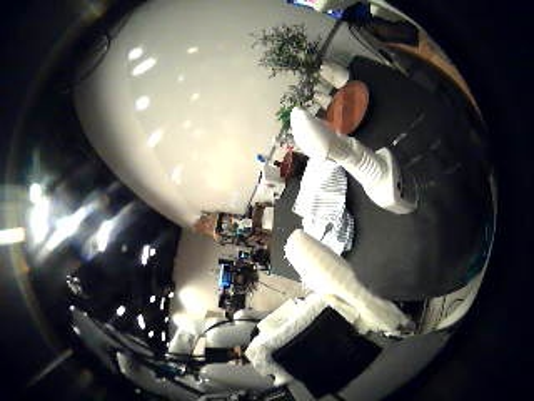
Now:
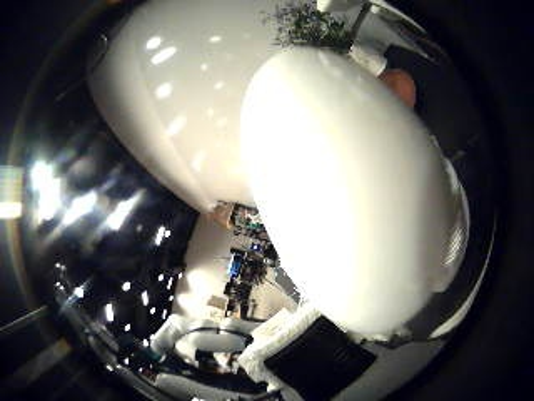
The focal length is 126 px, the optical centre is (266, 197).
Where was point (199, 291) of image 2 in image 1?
[192, 308]
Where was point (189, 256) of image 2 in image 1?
[177, 274]
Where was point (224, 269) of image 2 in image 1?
[215, 282]
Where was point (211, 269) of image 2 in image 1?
[201, 285]
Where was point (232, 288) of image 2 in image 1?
[226, 299]
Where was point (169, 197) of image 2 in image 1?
[150, 214]
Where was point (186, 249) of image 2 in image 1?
[172, 267]
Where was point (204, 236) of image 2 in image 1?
[189, 251]
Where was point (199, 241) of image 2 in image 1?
[185, 257]
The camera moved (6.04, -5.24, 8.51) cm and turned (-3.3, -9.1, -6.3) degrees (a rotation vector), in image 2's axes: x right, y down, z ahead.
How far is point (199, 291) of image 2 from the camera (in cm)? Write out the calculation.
In image 1: (192, 308)
Lens distortion: too large to triangulate
Estimated depth ≈ 446.8 cm
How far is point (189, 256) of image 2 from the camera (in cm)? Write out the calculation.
In image 1: (177, 274)
Lens distortion: too large to triangulate
Estimated depth ≈ 525.4 cm
